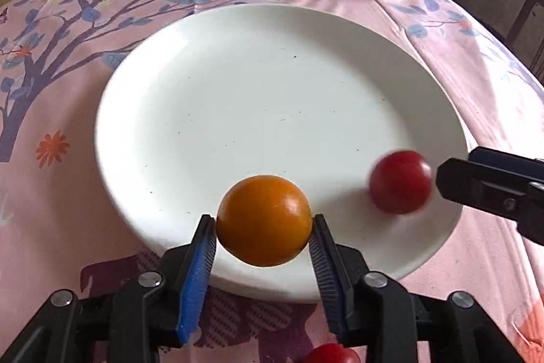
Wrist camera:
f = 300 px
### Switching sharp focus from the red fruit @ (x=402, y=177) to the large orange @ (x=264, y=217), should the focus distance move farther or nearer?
nearer

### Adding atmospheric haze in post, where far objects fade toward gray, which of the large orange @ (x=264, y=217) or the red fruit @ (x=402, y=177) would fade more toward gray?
the red fruit

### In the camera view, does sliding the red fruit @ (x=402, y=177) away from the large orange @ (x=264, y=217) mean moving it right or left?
right

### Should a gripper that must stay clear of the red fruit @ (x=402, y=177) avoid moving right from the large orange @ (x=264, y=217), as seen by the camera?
yes

